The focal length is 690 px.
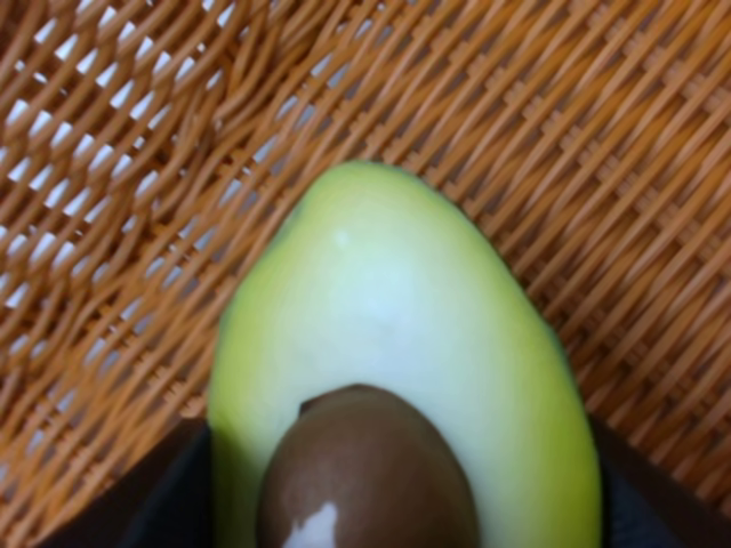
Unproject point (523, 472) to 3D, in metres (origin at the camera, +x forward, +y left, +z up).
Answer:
(0.091, -0.021, -0.025)

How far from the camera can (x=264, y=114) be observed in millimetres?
154

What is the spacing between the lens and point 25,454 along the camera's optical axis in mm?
156

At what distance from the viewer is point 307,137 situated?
0.152 m

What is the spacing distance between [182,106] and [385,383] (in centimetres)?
8.4

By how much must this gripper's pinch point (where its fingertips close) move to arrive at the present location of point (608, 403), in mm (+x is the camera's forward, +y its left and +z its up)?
(19, -44, 6)

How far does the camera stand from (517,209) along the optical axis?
0.144 meters

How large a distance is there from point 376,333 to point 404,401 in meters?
0.010

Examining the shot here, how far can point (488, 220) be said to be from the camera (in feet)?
0.478

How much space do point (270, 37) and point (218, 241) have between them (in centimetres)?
4.6

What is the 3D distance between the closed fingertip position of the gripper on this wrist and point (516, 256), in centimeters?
5.1

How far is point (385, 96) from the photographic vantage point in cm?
15.0

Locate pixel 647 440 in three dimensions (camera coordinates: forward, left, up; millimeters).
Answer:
(104, -43, -24)

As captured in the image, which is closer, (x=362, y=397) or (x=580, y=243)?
(x=362, y=397)

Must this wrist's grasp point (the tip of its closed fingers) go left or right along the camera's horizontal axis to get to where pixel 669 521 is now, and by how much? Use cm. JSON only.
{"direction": "right", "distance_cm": 3.6}

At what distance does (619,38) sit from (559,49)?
0.012 meters

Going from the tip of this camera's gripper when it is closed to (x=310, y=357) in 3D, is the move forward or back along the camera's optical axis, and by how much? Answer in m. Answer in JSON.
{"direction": "back", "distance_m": 0.021}

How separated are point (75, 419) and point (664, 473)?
0.396 feet

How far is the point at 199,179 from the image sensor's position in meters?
0.154

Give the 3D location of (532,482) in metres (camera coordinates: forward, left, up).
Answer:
(0.091, -0.022, -0.027)

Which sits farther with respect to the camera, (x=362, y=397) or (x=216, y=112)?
(x=216, y=112)

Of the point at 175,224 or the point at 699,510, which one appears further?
the point at 175,224

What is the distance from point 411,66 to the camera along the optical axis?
150mm

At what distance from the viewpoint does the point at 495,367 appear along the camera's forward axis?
9.3 cm

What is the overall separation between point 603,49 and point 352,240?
81 millimetres
